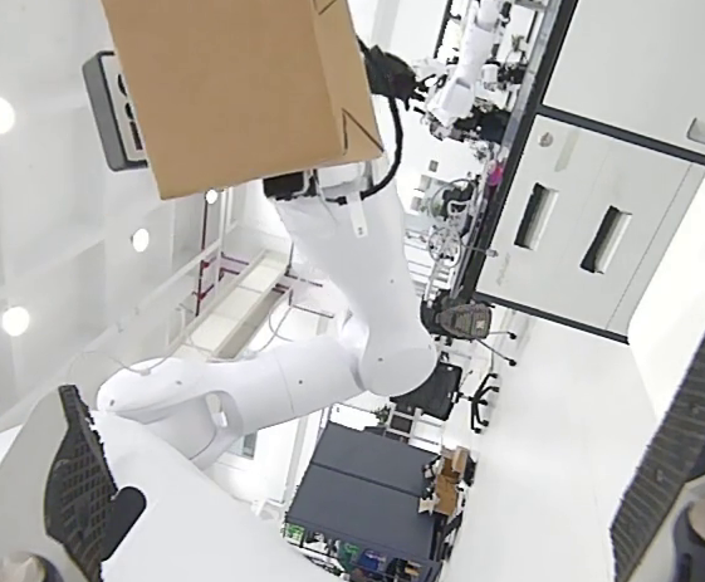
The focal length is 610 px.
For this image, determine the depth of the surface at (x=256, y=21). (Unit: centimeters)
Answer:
Roughly 22.4 cm from the viewpoint.
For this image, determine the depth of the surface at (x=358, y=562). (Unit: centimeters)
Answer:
Roughly 506.2 cm from the viewpoint.
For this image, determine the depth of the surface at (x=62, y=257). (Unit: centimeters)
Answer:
Roughly 499.7 cm from the viewpoint.
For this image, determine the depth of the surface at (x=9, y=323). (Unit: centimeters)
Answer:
Roughly 472.6 cm from the viewpoint.
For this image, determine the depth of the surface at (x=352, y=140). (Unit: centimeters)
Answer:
Roughly 24.7 cm from the viewpoint.
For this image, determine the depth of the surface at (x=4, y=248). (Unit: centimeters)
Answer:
Roughly 452.9 cm from the viewpoint.
